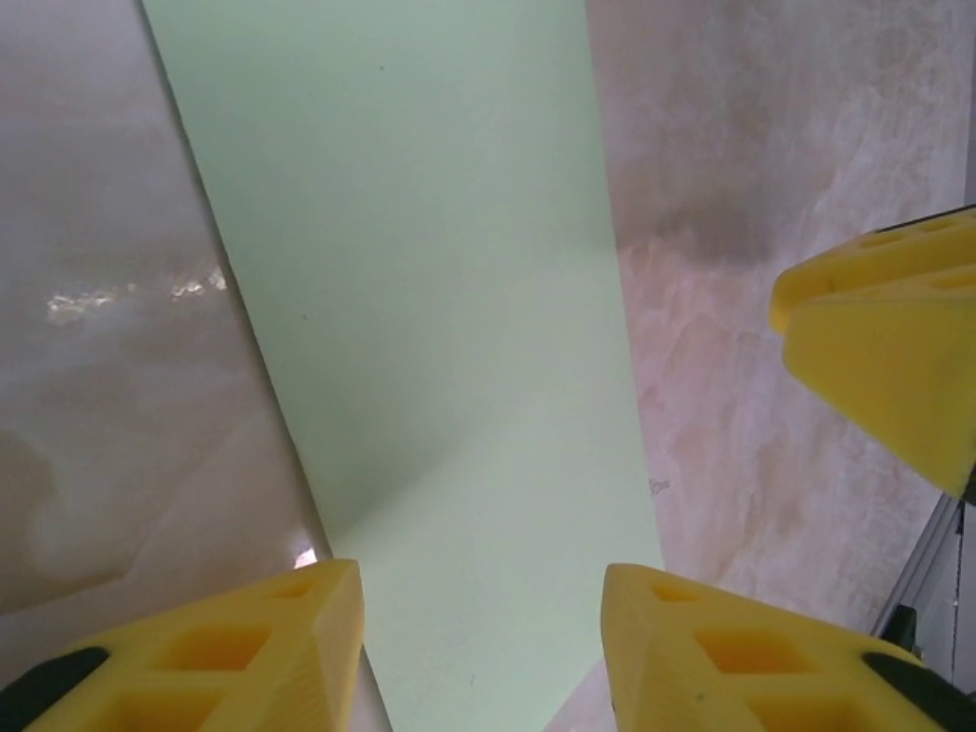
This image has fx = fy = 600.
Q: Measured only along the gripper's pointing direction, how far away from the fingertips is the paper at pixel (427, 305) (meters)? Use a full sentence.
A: The remaining forward travel before the fingers are even with the paper at pixel (427, 305) is 0.037 m.
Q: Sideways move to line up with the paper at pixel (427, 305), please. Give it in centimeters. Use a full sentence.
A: Centering the tool tip on the paper at pixel (427, 305) calls for a sideways translation of 1.1 cm to the left.
